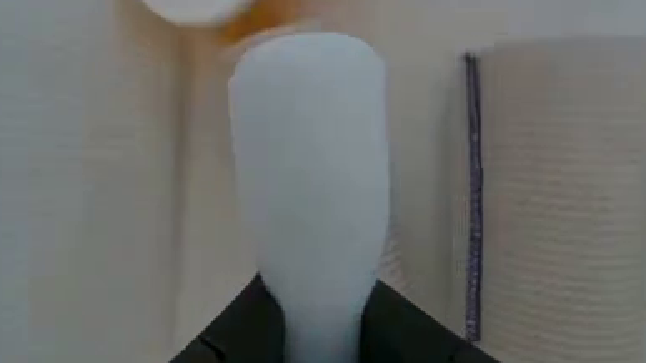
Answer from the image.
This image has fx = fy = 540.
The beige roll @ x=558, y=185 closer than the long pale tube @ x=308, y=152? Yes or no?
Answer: No.
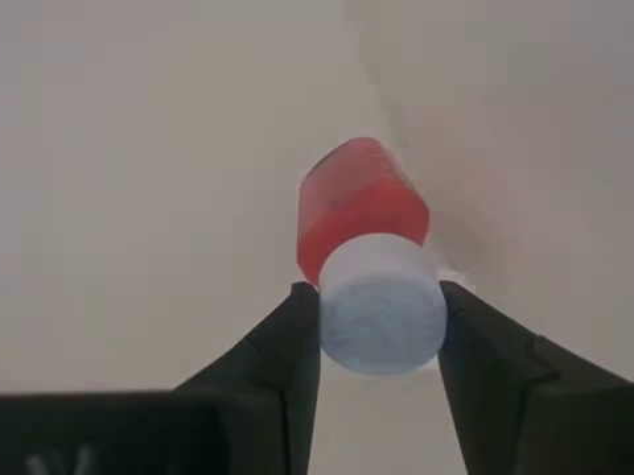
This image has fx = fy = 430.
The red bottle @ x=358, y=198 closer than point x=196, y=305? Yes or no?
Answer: Yes.
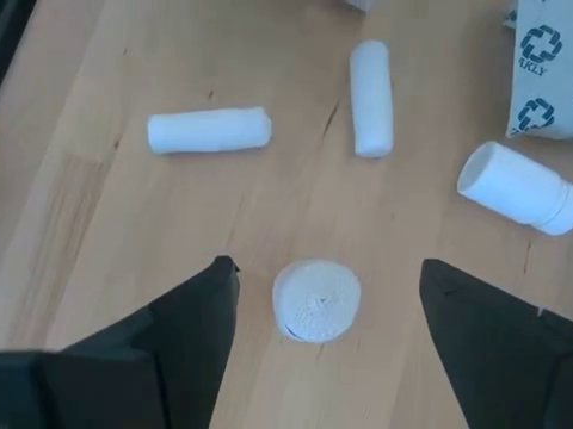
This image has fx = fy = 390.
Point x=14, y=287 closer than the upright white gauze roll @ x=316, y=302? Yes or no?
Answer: No.
